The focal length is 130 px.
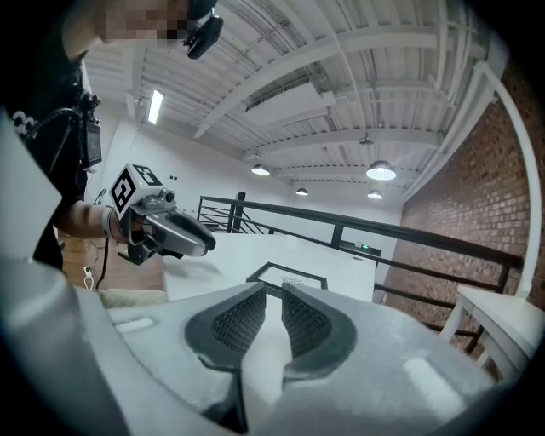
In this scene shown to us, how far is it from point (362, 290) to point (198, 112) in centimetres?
410.9

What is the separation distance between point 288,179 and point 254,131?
11.511ft

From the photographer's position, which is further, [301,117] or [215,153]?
[215,153]

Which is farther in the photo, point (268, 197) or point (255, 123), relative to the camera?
point (268, 197)

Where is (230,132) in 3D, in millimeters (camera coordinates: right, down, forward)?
(-1294, -2532, 3302)

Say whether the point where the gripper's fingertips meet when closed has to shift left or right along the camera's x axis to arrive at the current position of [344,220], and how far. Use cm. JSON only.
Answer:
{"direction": "right", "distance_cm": 50.0}

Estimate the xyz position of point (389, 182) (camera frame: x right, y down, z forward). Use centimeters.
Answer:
(473.3, -144.3, 413.7)

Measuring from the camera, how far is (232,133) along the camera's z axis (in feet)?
10.995

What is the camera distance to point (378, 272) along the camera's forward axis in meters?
3.885

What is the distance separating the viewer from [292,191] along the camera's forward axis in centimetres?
656.6

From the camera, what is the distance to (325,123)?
231.9cm

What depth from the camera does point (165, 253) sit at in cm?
20.3

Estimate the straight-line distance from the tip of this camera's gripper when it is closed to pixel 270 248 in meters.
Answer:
0.436

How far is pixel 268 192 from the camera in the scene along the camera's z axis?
18.973 feet

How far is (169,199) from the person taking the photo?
0.663 feet

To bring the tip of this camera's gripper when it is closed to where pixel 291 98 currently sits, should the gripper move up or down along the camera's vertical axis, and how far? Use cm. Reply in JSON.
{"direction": "up", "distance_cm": 189.2}

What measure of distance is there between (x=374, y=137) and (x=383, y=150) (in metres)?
0.925

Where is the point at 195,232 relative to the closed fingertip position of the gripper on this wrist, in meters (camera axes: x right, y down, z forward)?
(-0.140, -0.026, 0.112)

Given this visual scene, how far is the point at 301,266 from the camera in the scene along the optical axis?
0.387m

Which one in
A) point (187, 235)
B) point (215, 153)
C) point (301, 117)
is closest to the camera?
point (187, 235)

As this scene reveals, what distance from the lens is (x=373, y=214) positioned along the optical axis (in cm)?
473.2

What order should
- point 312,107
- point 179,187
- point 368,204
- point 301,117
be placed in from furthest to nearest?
point 368,204 → point 179,187 → point 301,117 → point 312,107

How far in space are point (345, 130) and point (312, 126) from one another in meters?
0.740

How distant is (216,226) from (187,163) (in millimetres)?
2178

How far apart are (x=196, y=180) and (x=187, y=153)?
87.8cm

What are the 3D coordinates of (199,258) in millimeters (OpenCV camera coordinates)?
(-186, 102, 289)

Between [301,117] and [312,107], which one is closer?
[312,107]
